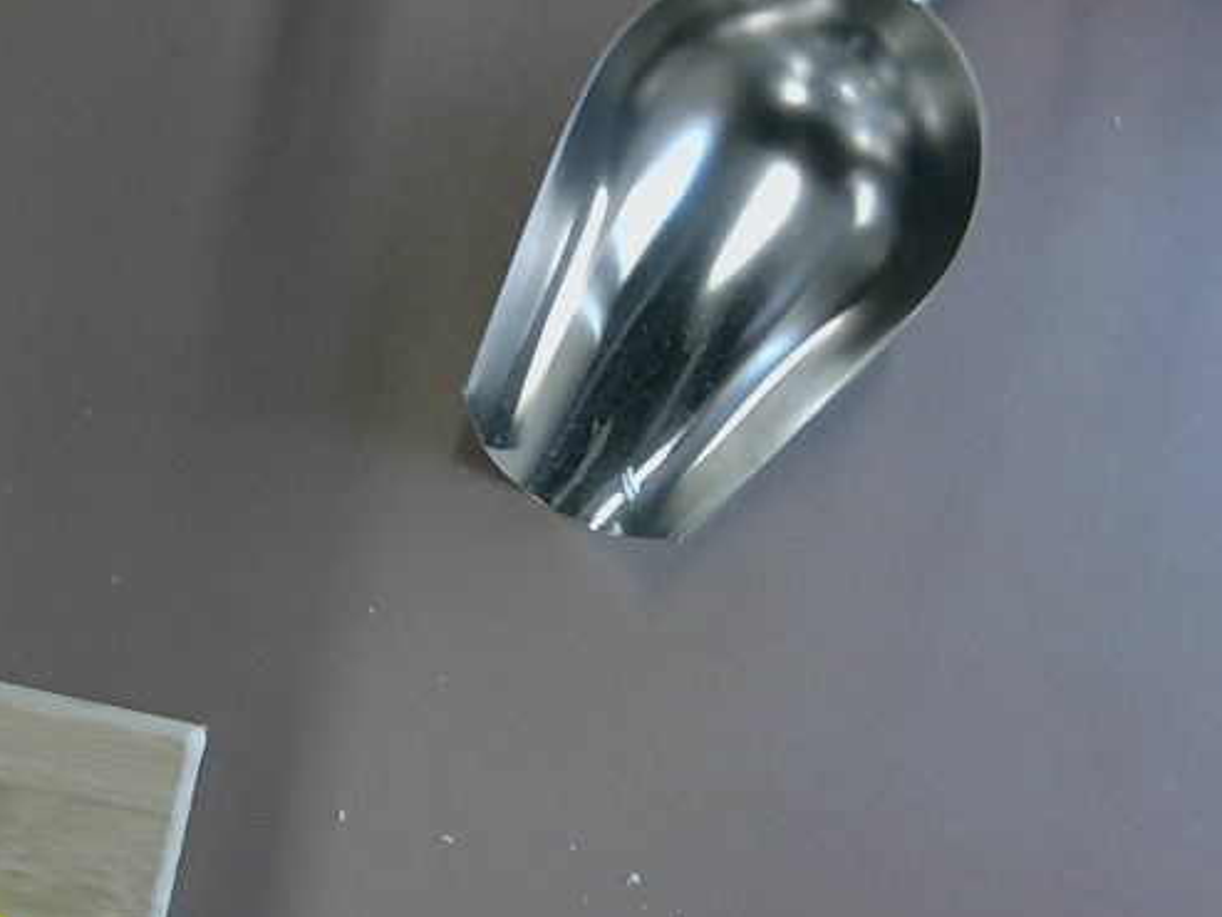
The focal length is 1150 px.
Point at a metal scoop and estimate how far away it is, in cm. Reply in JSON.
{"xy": [759, 194], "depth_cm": 29.1}
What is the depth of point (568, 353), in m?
0.290
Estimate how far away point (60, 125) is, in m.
0.302
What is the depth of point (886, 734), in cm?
32.3
